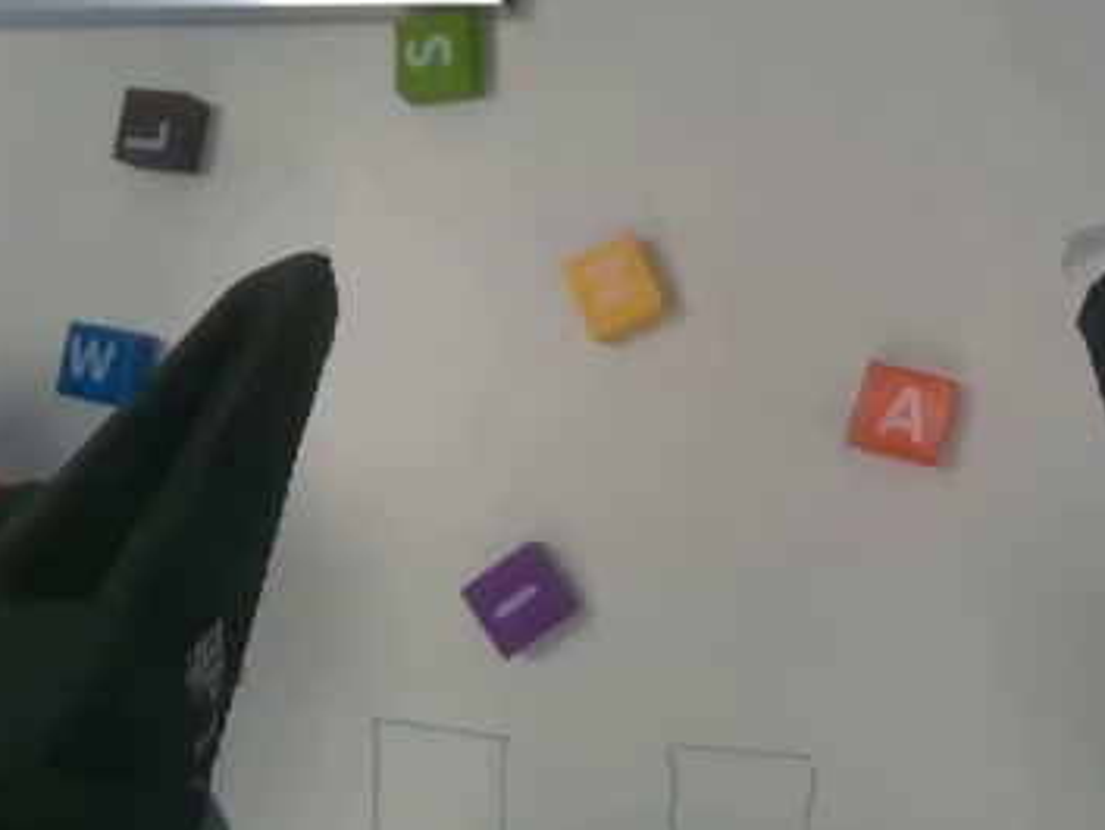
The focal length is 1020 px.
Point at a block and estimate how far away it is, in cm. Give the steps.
Location: (906, 418)
Edge pixels: (857, 401), (954, 426)
Span in the image = sqrt((954 - 857)^2 + (426 - 401)^2) = 100 px
Real span ≈ 3.3 cm
Depth = focal length * real span / span in the image = 1020 * 3.3 / 100 = 33.7 cm
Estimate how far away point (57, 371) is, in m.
0.414
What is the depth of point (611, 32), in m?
0.388
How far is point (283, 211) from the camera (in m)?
0.405
